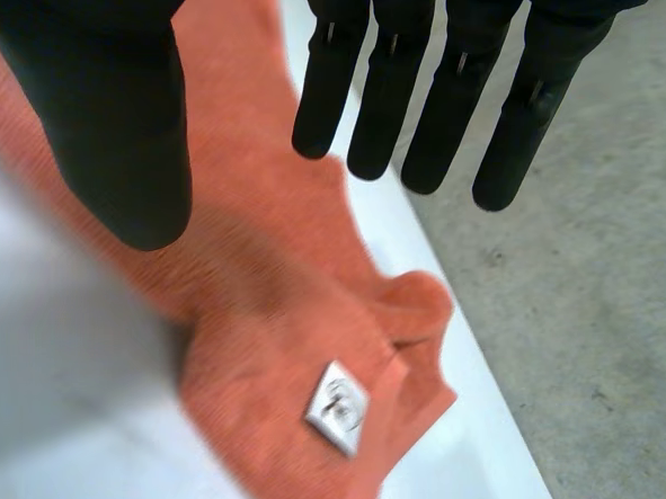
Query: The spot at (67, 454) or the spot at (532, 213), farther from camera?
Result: the spot at (532, 213)
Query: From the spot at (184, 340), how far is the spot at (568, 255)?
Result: roughly 0.488 m
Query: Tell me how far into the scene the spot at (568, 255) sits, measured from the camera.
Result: roughly 0.543 m
